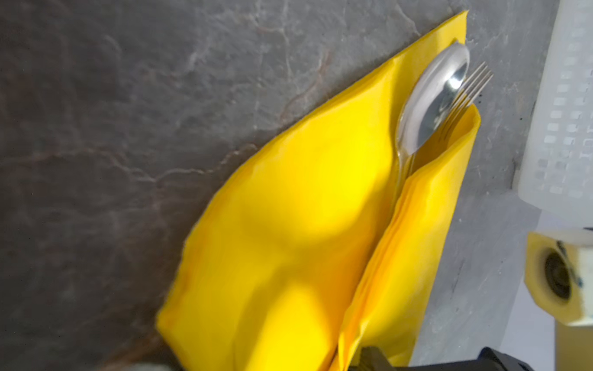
The depth of point <564, 105> is 273 mm.
The depth at point <141, 309> is 74 mm.
The Euclidean distance from point <564, 105> to point <61, 347> measures 374 mm.
